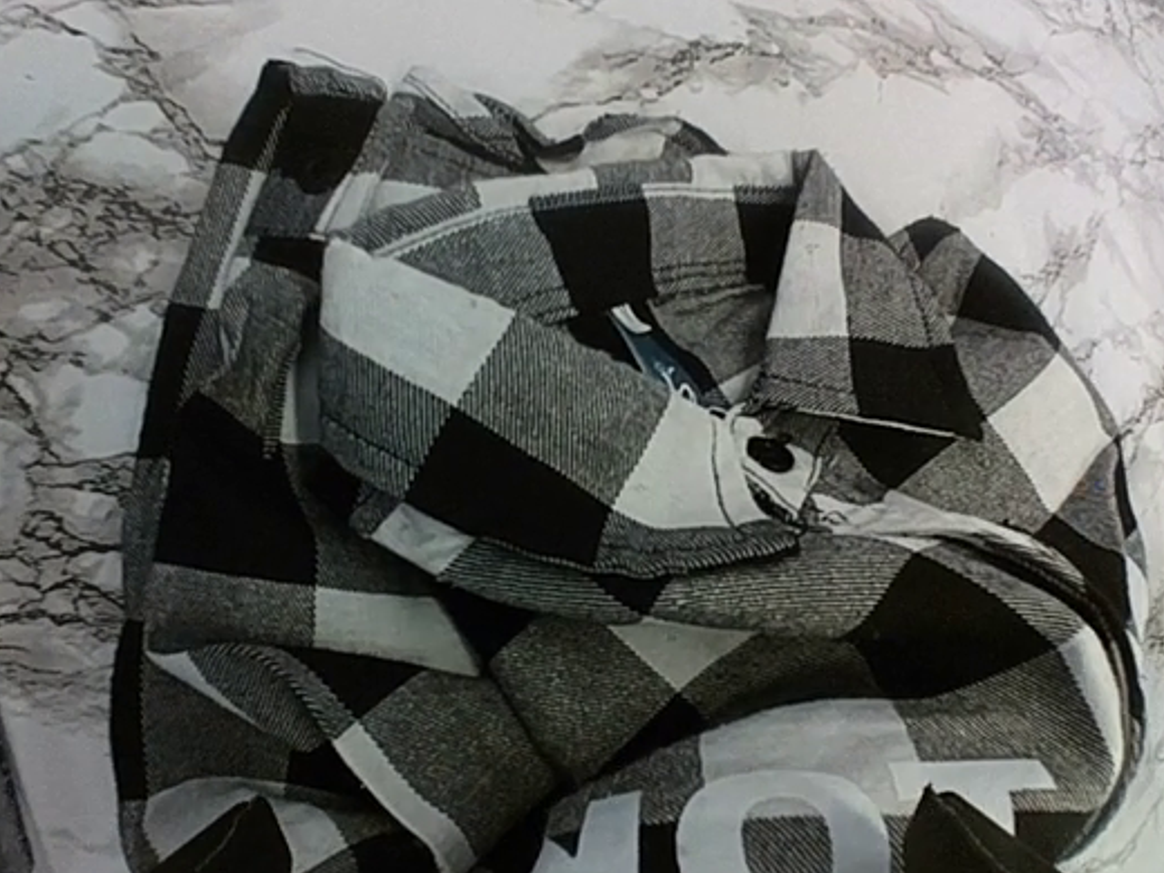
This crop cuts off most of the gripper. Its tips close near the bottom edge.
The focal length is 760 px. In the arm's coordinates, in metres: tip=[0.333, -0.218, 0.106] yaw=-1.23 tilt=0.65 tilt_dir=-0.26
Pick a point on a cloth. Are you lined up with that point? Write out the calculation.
Cloth: at (616, 513)
Spot straight below the gripper: (474, 737)
Gap right in the picture ≈ 0.026 m
Gap up in the picture ≈ 0.047 m
Picture right, in the arm's axes = (cos(yaw), sin(yaw)) = (cos(-1.23), sin(-1.23)) = (0.334, -0.942)
Picture up, in the arm's axes = (-sin(yaw), cos(yaw)) = (0.942, 0.334)
Move = gap right × picture right + gap up × picture up = 0.026 × (0.334, -0.942) + 0.047 × (0.942, 0.334) = (0.053, -0.009) m
New position = tip + move = (0.333, -0.218) + (0.053, -0.009) = (0.386, -0.227) m
Length of the move = √(0.053² + (-0.009)²) = 0.054 m
Lined up (within 0.02 m)? 0.054 ≥ 0.02, so no
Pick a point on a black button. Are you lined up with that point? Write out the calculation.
Black button: at (771, 455)
Spot straight below the gripper: (474, 737)
Gap right in the picture ≈ 0.070 m
Gap up in the picture ≈ 0.061 m
Picture right, in the arm's axes = (cos(yaw), sin(yaw)) = (cos(-1.23), sin(-1.23)) = (0.334, -0.942)
Picture up, in the arm's axes = (-sin(yaw), cos(yaw)) = (0.942, 0.334)
Move = gap right × picture right + gap up × picture up = 0.070 × (0.334, -0.942) + 0.061 × (0.942, 0.334) = (0.081, -0.046) m
New position = tip + move = (0.333, -0.218) + (0.081, -0.046) = (0.414, -0.264) m
Length of the move = √(0.081² + (-0.046)²) = 0.093 m
Lined up (within 0.02 m)? 0.093 ≥ 0.02, so no
